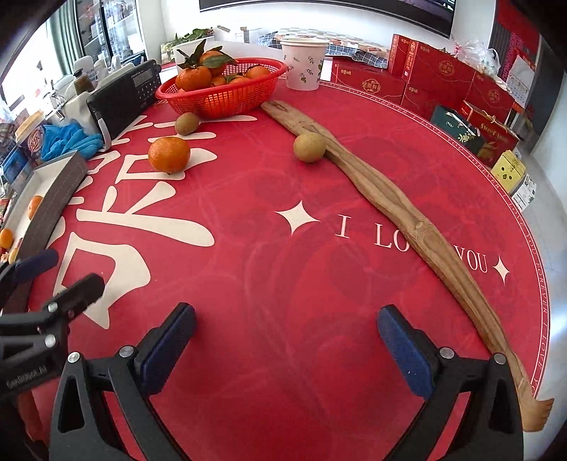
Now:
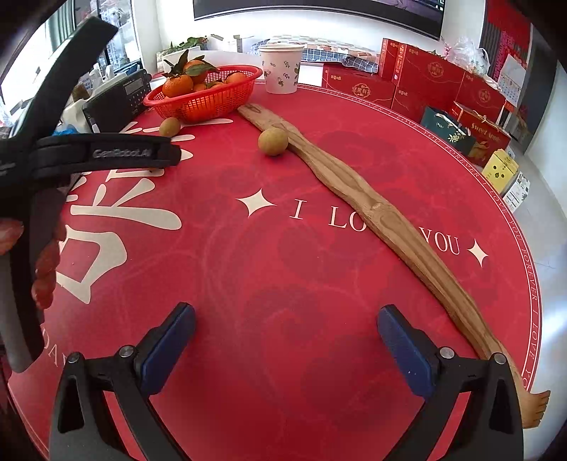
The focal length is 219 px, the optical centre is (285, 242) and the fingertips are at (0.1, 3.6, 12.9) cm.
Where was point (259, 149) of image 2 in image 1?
[293, 155]
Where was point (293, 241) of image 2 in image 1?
[342, 263]
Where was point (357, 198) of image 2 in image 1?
[401, 216]
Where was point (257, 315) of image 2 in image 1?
[312, 343]
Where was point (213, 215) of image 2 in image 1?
[251, 231]
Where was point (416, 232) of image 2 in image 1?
[454, 252]
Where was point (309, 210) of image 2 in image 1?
[354, 227]
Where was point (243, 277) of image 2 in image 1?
[294, 304]
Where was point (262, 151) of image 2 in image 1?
[298, 157]
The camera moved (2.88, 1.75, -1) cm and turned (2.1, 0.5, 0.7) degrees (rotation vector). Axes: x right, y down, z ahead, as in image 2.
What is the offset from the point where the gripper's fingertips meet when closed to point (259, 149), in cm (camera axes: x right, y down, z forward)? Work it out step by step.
Same point in image 1: (293, 155)
Lens distortion: too large to triangulate
Depth by eye ~ 19.8 cm
Right of the camera ~ -2.5 cm
Down from the camera ~ -9.0 cm
Offset = (right, down, depth) - fingertips = (-2.5, -9.0, 19.8) - (0.1, 3.6, 12.9) = (-2.6, -12.6, 6.9) cm
Between the fingers? no
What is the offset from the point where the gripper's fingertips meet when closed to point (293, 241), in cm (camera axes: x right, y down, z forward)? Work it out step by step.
Same point in image 1: (342, 263)
Lens distortion: small
Without the rotation = (342, 263) rotated by (-2.1, -0.5, -0.7) degrees = (340, 270)
Disparity in x = 340 - 293 = 47 px
Pixels from centre = 340 - 285 = 55 px
Depth = (focal length * move right - pixels from centre * move ahead) / disparity = (219 * 2.88 - 55 * (-1)) / 47 = (630.72 - (-55)) / 47 = 685.72 / 47 = 14.6 cm
Right of the camera = (x - centre x) * depth / focal length = (293 - 285) * 14.6 / 219 = 0.5 cm
Down from the camera = (y - centre y) * depth / focal length = (241 - 242) * 14.6 / 219 = -0.1 cm
Offset = (right, down, depth) - fingertips = (0.5, -0.1, 14.6) - (0.1, 3.6, 12.9) = (0.4, -3.7, 1.7) cm
Between the fingers? no
